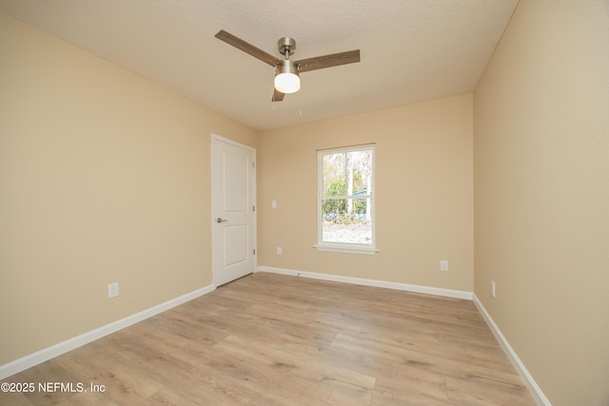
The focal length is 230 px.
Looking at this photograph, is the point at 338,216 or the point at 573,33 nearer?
the point at 573,33

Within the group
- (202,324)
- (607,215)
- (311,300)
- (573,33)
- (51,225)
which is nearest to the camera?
(607,215)

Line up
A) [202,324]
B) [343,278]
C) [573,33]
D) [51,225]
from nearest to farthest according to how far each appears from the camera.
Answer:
1. [573,33]
2. [51,225]
3. [202,324]
4. [343,278]

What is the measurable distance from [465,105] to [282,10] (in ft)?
8.04

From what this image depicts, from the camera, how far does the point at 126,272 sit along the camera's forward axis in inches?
89.4

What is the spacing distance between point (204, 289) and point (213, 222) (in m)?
0.89

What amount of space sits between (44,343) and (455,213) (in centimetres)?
410

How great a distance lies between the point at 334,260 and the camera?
3.58 m

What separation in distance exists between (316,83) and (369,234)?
2149 millimetres

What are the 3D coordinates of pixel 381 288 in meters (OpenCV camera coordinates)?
(1.06, 1.19, 3.22)

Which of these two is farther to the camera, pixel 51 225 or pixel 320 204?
pixel 320 204

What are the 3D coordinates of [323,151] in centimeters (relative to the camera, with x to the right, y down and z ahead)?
(30, -82, 371)

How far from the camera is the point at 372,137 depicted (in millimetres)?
3326

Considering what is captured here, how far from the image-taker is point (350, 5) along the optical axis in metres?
1.53

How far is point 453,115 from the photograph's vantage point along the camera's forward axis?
2879 mm

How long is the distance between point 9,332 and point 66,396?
2.14 ft

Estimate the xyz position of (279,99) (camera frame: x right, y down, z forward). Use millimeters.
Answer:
(-230, -947, 2117)

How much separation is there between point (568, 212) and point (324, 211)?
9.18 ft

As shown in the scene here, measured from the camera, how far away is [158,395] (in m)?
1.42

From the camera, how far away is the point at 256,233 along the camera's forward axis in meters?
4.11

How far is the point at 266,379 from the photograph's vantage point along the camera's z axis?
60.4 inches

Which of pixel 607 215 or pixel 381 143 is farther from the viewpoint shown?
pixel 381 143

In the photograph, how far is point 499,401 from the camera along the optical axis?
52.5 inches
